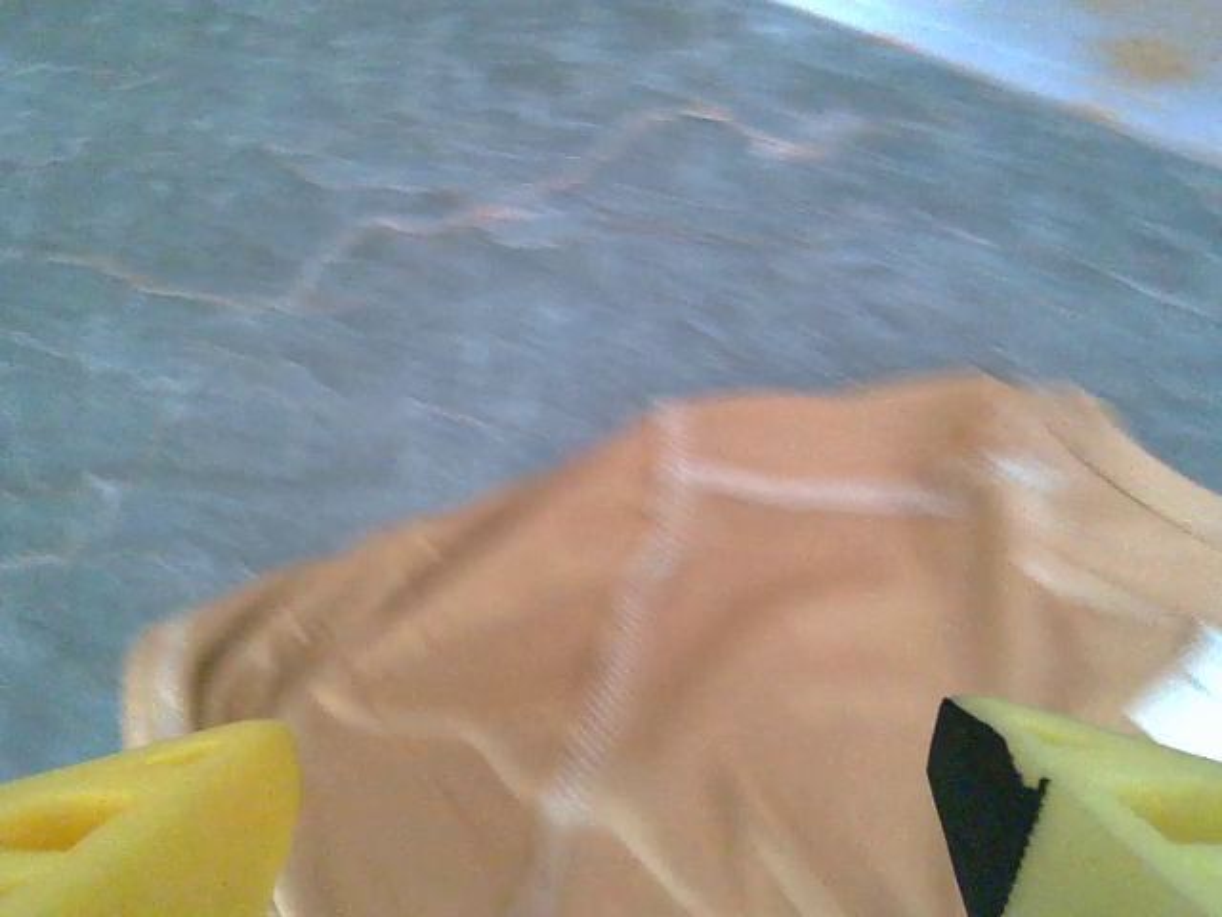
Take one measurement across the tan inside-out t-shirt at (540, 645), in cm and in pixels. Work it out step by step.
True size ≈ 30.1 cm
Edge pixels: (138, 645), (1184, 645)
Size in pixels = 1184 − 138 = 1046 px
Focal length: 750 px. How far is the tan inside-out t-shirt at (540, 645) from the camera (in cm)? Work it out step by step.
Depth = focal length × true size / size in pixels = 750 × 30.1 / 1046 = 21.6 cm
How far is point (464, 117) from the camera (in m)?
0.244
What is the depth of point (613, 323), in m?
0.232
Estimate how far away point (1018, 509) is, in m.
0.223
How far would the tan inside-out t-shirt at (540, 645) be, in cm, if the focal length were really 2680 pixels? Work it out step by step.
Depth = focal length × true size / size in pixels = 2680 × 30.1 / 1046 = 77.1 cm
